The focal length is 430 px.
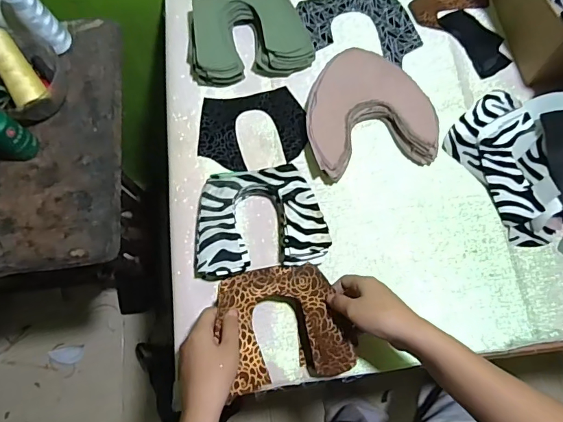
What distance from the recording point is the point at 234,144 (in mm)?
611

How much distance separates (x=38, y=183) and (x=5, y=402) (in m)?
0.923

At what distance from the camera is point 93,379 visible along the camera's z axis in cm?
123.1

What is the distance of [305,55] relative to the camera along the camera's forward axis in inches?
24.17

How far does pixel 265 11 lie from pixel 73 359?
1077mm

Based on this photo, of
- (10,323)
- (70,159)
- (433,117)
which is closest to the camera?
(433,117)

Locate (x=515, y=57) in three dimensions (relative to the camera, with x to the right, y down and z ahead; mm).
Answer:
(342, -224, 607)

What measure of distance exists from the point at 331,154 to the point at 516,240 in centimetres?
26.3

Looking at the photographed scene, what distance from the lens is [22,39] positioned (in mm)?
638

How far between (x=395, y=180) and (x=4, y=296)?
1128 millimetres

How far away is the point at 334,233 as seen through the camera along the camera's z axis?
56.5cm

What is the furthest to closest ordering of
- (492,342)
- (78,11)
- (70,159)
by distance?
(78,11) → (70,159) → (492,342)

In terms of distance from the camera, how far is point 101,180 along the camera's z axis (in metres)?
0.614

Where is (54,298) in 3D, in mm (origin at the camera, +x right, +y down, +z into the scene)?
(-643, 249, 1274)

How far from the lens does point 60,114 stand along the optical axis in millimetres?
653

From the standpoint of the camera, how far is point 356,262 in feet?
1.798

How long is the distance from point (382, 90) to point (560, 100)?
22.3cm

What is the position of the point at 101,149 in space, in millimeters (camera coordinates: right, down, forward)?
(-254, -88, 631)

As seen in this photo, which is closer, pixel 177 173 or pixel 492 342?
pixel 492 342

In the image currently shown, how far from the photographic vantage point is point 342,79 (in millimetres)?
592

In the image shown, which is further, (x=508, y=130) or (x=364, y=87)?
(x=364, y=87)

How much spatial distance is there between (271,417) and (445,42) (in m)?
0.999

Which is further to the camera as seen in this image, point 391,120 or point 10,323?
point 10,323
